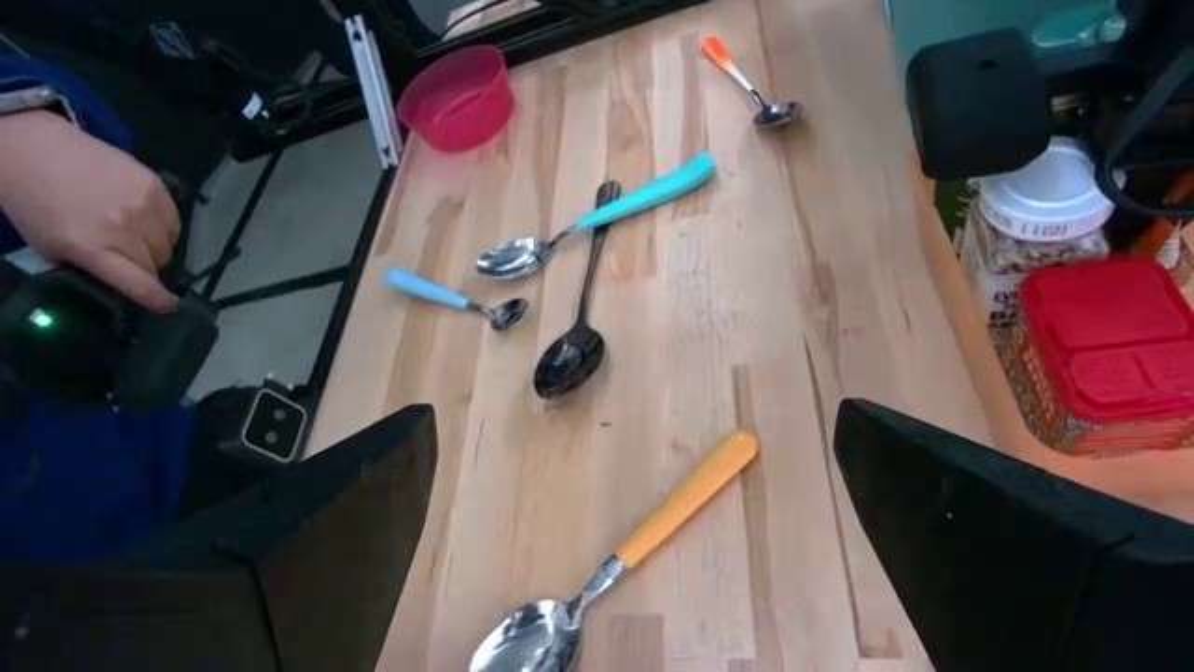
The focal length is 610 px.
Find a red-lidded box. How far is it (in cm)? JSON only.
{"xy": [1101, 348], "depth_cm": 21.5}
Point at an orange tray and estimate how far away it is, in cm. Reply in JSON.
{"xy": [1146, 476], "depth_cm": 25.7}
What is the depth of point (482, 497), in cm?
37.5
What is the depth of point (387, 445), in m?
0.086
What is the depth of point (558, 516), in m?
0.349
